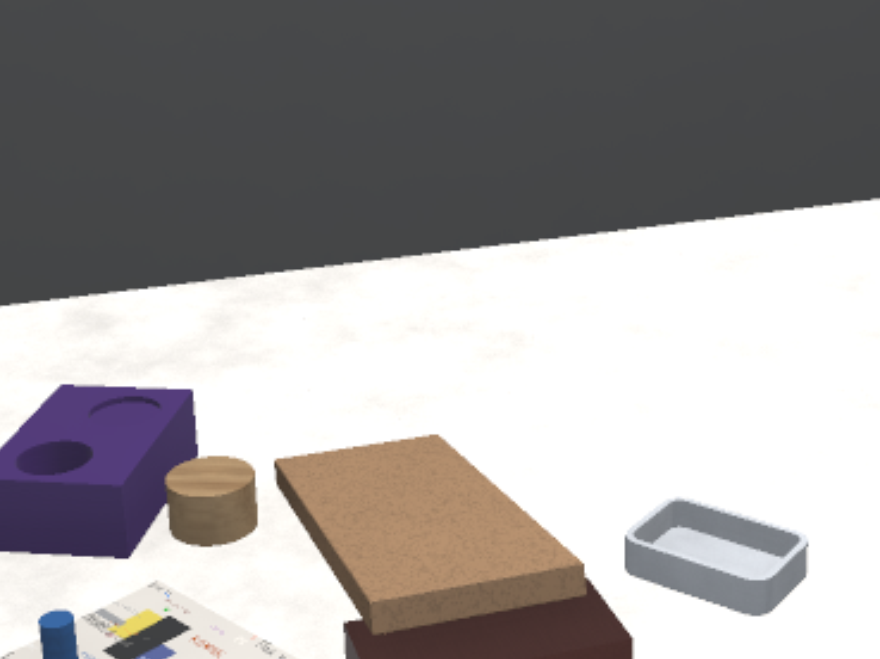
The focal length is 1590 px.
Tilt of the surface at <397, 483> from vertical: 80 degrees
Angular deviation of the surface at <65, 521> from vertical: 0 degrees
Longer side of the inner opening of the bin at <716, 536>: 7 centimeters
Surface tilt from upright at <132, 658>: 90 degrees
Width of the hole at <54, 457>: 4 centimeters
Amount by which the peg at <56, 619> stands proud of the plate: 2 centimeters
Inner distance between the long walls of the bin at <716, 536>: 4 centimeters
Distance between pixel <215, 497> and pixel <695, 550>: 23 centimeters
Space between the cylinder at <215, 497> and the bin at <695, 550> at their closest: 18 centimeters
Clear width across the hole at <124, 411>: 4 centimeters
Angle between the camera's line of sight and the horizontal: 22 degrees
